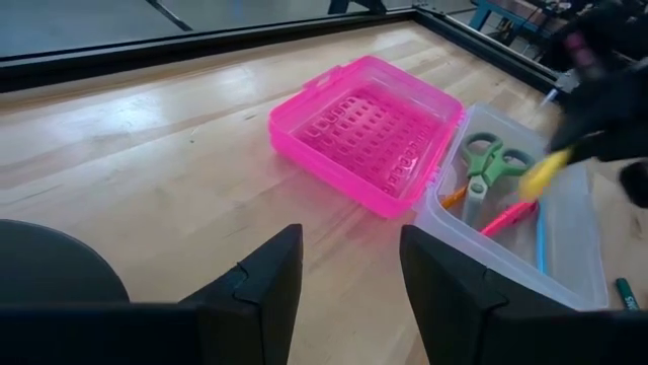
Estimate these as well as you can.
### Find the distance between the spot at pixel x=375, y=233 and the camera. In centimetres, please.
Roughly 24.5 centimetres.

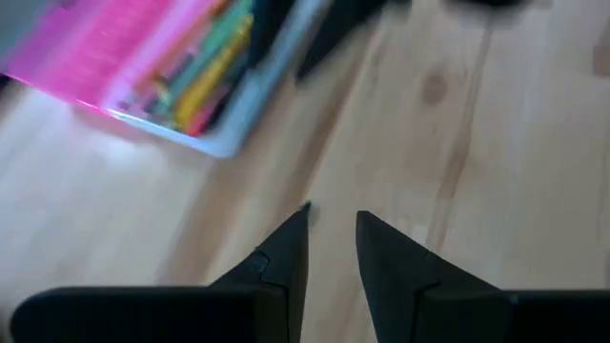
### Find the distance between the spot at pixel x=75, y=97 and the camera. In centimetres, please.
Roughly 32.3 centimetres.

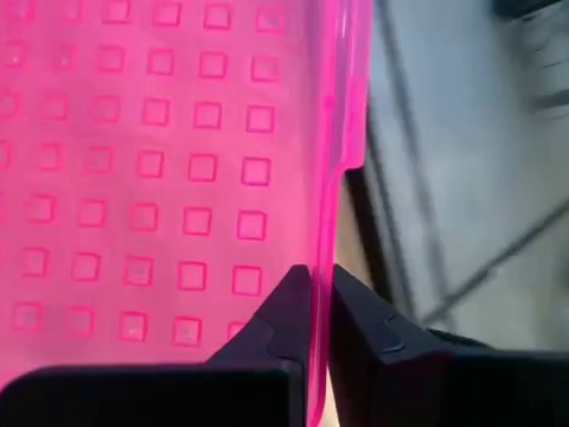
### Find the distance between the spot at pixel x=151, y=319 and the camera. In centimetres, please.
Roughly 14.3 centimetres.

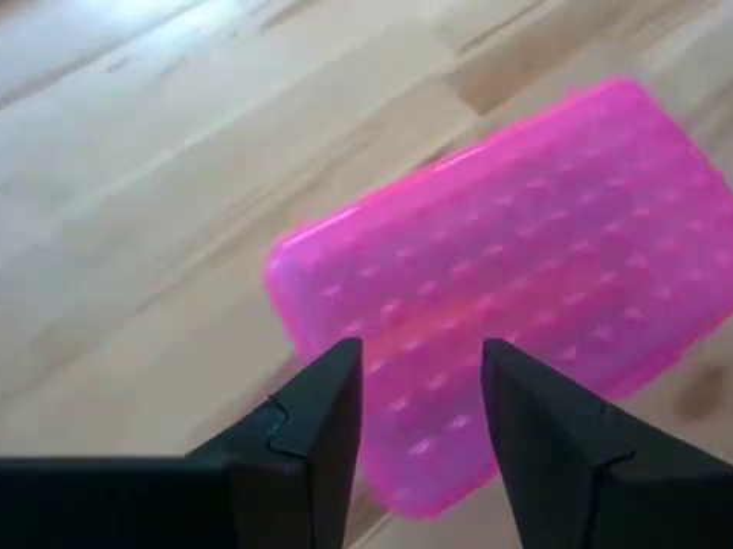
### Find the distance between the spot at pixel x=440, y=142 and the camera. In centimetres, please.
Roughly 29.0 centimetres.

